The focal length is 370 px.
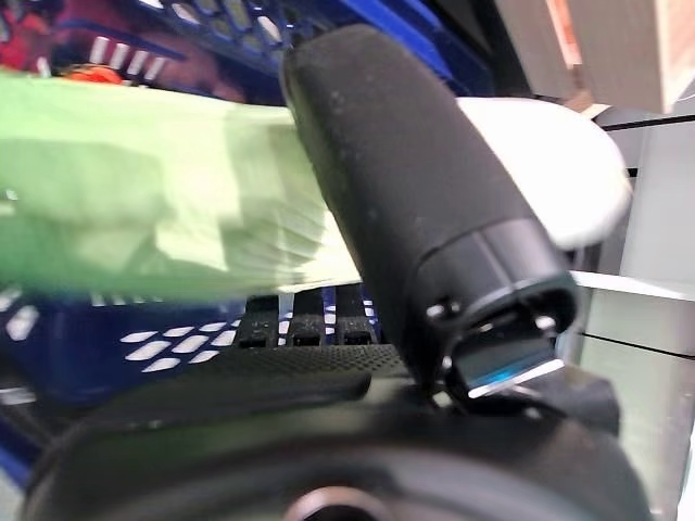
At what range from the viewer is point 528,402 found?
5.5 cm

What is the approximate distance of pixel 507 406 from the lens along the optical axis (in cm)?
5.5

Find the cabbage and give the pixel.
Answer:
(141,216)
